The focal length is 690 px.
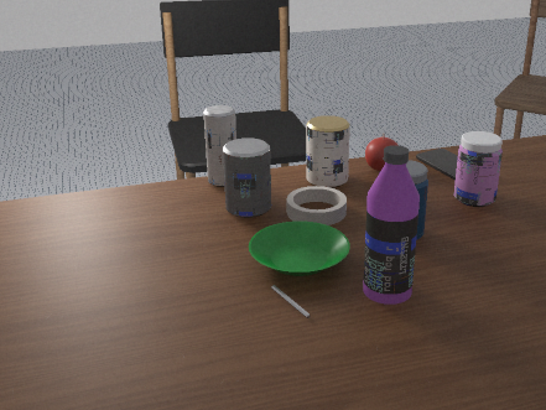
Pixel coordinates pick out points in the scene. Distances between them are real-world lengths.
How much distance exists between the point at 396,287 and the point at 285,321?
0.147 m

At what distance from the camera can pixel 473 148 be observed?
1072 mm

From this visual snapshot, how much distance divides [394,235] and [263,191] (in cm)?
30.5

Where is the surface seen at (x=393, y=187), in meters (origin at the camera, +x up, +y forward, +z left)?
(0.021, 0.815, -0.144)

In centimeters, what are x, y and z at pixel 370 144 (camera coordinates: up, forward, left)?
(10.9, 123.2, -17.7)

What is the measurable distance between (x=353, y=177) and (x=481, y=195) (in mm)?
234

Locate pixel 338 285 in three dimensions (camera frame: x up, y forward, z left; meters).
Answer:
(-0.108, 0.919, -0.088)

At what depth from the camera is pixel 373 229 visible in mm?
843

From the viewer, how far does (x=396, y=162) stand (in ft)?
2.649

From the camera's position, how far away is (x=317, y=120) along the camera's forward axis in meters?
1.176

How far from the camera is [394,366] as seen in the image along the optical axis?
0.771 metres

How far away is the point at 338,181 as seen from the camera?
118.4cm

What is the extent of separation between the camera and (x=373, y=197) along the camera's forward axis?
830 millimetres

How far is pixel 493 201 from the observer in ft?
3.657

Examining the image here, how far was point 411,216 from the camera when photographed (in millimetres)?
827
